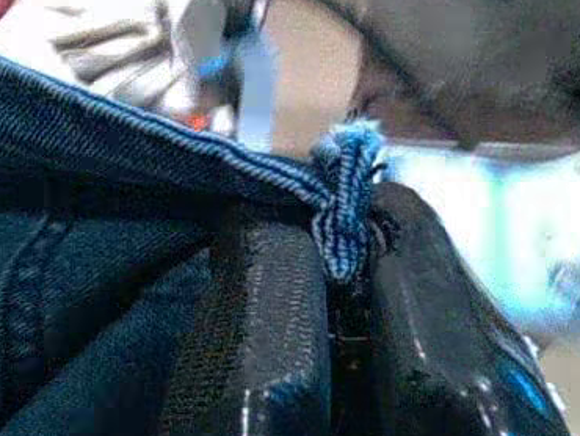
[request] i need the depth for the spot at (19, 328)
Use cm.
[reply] 11.1 cm
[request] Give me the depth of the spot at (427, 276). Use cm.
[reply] 7.1 cm
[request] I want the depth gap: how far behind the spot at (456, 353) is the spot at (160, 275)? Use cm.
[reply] 4.7 cm
